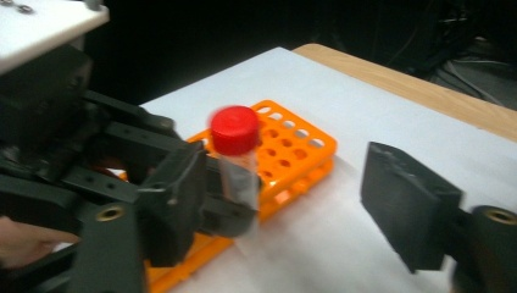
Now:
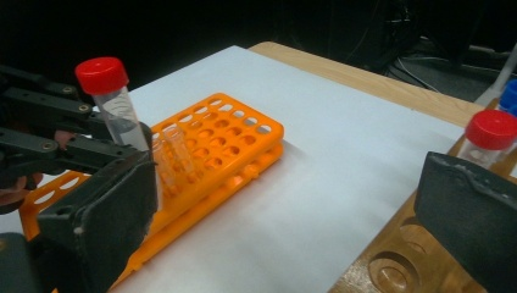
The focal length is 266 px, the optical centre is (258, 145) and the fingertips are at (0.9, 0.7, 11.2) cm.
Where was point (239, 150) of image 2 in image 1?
[290, 164]
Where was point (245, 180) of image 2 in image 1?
[294, 195]
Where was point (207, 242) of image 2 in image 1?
[253, 257]
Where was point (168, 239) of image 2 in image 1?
[215, 252]
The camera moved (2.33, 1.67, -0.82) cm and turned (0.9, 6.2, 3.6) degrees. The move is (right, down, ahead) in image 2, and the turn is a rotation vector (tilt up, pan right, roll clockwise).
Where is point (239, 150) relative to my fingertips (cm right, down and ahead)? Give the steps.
Match in image 1: (290, 164)
Lens distortion: small
Without the rotation = (290, 164) rotated by (-0.9, -6.2, -3.6) degrees = (262, 167)
Parallax in x = 262 - 239 = 23 px
Pixels from centre = 262 - 258 = 4 px
Depth = (focal length · move right - pixels from centre · move ahead) / parallax = (266 · 2.33 - 4 · (-0.82)) / 23 = (619.78 - (-3.28)) / 23 = 623.06 / 23 = 27.1 cm
Right of the camera = (x - centre x) · depth / focal length = (239 - 258) · 27.1 / 266 = -1.9 cm
Down from the camera = (y - centre y) · depth / focal length = (150 - 145) · 27.1 / 266 = 0.5 cm
From the fingertips = (right, down, depth) - fingertips = (-1.9, 0.5, 27.1) - (0.9, 0.7, 11.2) = (-2.8, -0.2, 15.9) cm
Between the fingers? no
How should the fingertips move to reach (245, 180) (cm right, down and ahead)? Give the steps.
Match in image 1: (294, 195)
Lens distortion: small
Without the rotation = (294, 195) rotated by (-0.9, -6.2, -3.6) degrees = (268, 197)
Parallax in x = 268 - 245 = 23 px
Pixels from centre = 268 - 258 = 10 px
Depth = (focal length · move right - pixels from centre · move ahead) / parallax = (266 · 2.33 - 10 · (-0.82)) / 23 = (619.78 - (-8.2)) / 23 = 627.98 / 23 = 27.3 cm
Right of the camera = (x - centre x) · depth / focal length = (245 - 258) · 27.3 / 266 = -1.3 cm
Down from the camera = (y - centre y) · depth / focal length = (180 - 145) · 27.3 / 266 = 3.6 cm
From the fingertips = (right, down, depth) - fingertips = (-1.3, 3.6, 27.3) - (0.9, 0.7, 11.2) = (-2.2, 2.9, 16.1) cm
Between the fingers? no
